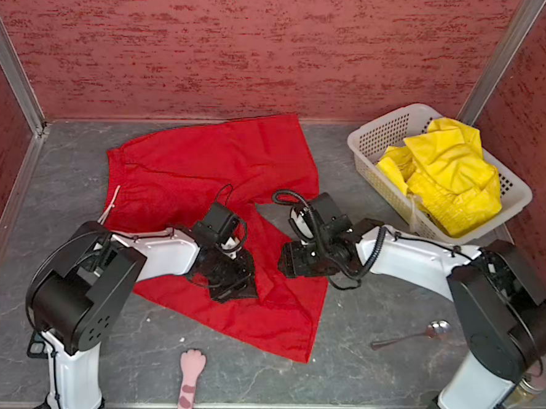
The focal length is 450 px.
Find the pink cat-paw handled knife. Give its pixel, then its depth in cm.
(192, 362), 81.3 cm
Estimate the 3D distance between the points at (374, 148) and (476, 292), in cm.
69.4
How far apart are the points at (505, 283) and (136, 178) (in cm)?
79.9
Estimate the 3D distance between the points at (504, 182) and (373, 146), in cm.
30.0
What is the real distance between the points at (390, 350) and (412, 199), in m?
0.311
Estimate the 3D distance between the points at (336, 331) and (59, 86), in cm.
90.5
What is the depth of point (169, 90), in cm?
118.8
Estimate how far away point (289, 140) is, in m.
1.211
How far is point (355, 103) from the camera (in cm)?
122.3
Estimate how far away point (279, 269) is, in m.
0.912
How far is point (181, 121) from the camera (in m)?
1.266
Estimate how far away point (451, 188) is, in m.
0.970
